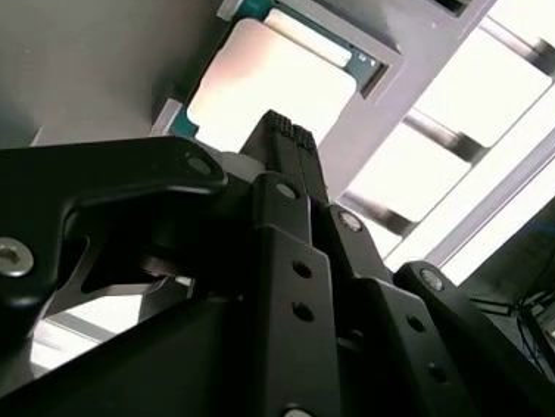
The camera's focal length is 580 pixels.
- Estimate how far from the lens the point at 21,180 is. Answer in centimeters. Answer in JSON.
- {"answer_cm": 8.7}
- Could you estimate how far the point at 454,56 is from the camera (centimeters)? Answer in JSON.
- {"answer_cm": 20.0}
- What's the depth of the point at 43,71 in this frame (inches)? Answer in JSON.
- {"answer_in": 7.4}
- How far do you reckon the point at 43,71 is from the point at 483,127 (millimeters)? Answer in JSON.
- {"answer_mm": 156}
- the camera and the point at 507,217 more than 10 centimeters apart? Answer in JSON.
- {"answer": true}
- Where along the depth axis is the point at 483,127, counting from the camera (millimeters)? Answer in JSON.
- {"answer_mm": 217}
